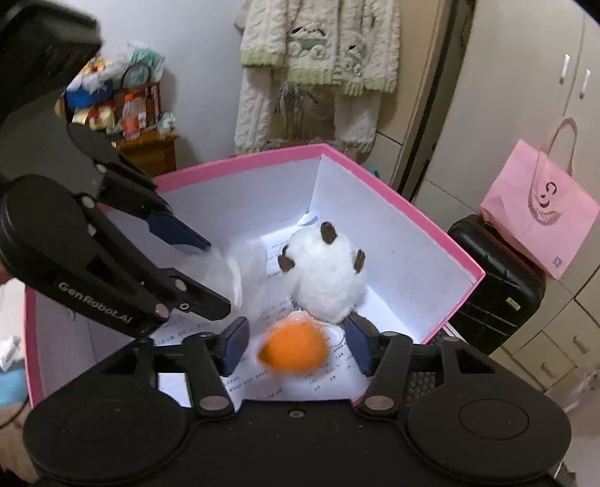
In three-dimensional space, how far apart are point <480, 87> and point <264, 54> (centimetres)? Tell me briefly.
64.5 cm or so.

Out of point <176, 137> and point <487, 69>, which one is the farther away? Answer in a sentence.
It would be point <176, 137>.

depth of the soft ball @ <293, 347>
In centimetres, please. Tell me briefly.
14.4 cm from the camera.

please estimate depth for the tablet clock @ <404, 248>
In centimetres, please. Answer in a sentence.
I can't tell, because I don't see any tablet clock.

